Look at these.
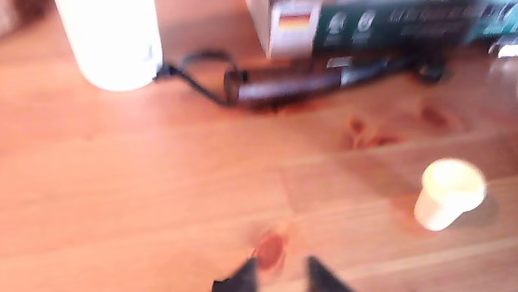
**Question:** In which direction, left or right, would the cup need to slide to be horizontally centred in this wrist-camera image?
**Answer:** left

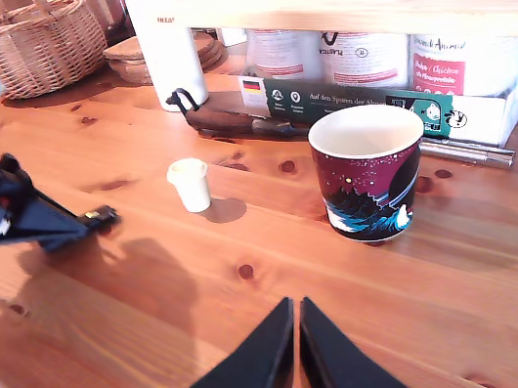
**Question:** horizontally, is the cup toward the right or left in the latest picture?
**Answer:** right

